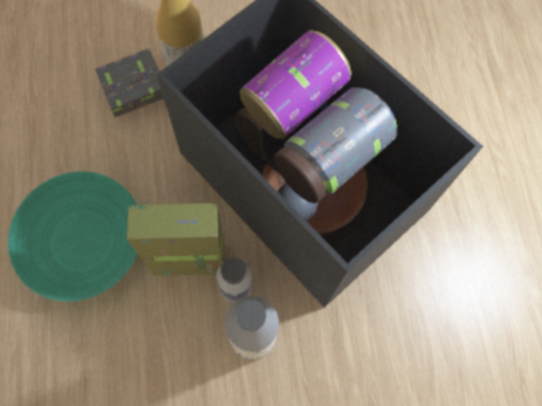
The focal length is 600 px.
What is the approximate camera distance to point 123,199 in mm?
822

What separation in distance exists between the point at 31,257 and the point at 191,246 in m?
0.267

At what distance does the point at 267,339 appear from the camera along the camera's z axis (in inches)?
25.73

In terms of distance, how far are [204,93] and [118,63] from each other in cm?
19.5

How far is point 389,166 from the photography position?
838 millimetres

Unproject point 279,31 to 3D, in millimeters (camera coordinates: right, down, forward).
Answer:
(11, -228, 794)

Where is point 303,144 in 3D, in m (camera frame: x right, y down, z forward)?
(0.035, -0.062, 0.639)

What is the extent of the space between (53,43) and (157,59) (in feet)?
0.557

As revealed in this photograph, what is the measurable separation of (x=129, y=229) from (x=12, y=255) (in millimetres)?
238

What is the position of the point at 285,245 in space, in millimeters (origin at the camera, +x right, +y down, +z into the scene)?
(17, 51, 737)

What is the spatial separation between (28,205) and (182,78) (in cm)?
29.2

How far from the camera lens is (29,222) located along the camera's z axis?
2.671 feet

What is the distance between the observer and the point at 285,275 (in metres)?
0.819

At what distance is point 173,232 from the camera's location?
25.32 inches

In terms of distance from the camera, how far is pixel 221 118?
874mm

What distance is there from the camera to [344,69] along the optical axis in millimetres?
675

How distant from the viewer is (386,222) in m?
0.843
